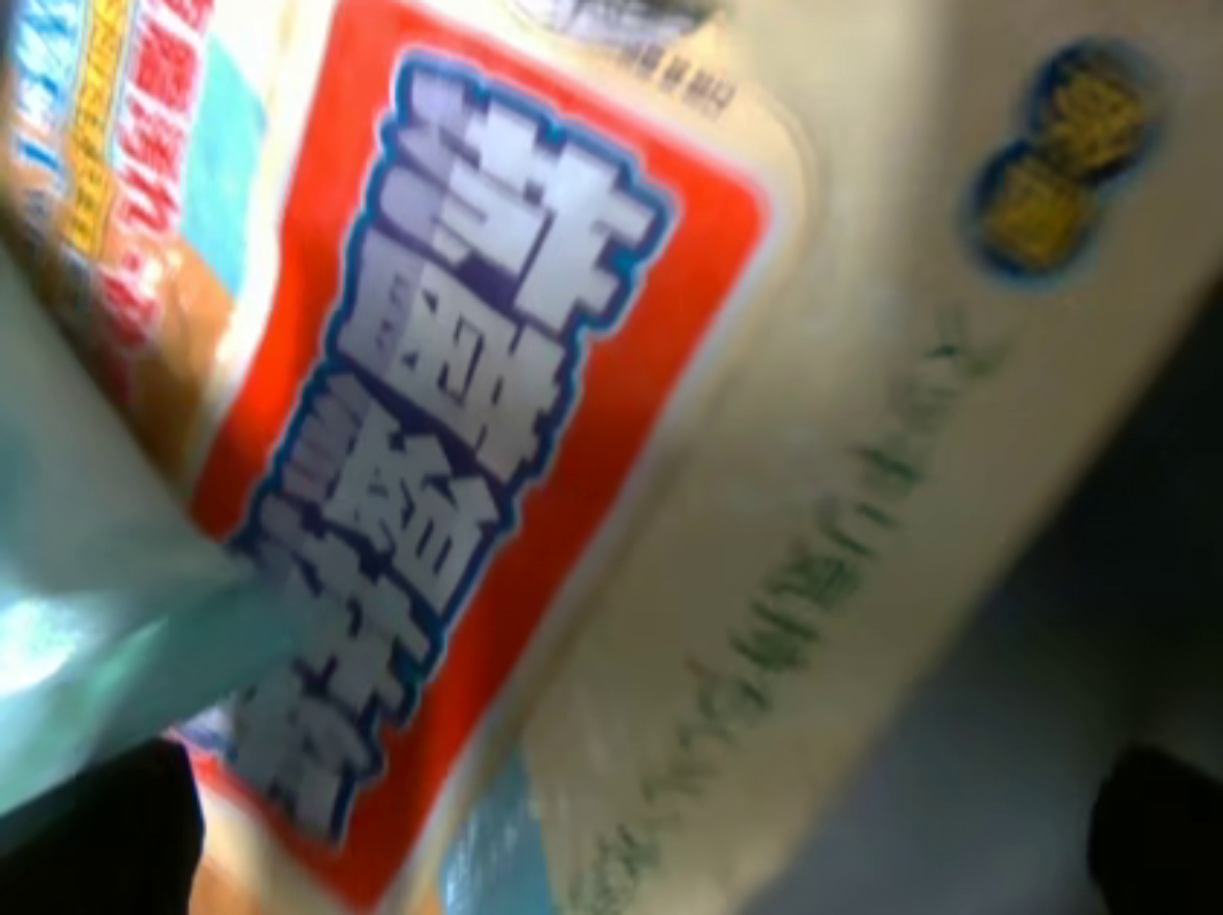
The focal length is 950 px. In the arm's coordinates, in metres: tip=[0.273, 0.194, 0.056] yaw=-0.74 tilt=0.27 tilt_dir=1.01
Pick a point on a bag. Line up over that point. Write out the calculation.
Bag: at (628, 271)
Going straight down, the gripper lands at: (630, 796)
Error right in the picture ≈ 0.000 m
Error up in the picture ≈ 0.052 m
Picture right, in the arm's axes = (cos(yaw), sin(yaw)) = (cos(-0.74), sin(-0.74)) = (0.738, -0.674)
Picture up, in the arm's axes = (-sin(yaw), cos(yaw)) = (0.674, 0.738)
Move = error right × picture right + error up × picture up = 0.000 × (0.738, -0.674) + 0.052 × (0.674, 0.738) = (0.035, 0.038) m
New position = tip + move = (0.273, 0.194) + (0.035, 0.038) = (0.308, 0.232) m
Distance to move = √(0.035² + 0.038²) = 0.052 m
Lined up before the move (within 0.02 m)? 0.052 ≥ 0.02, so no
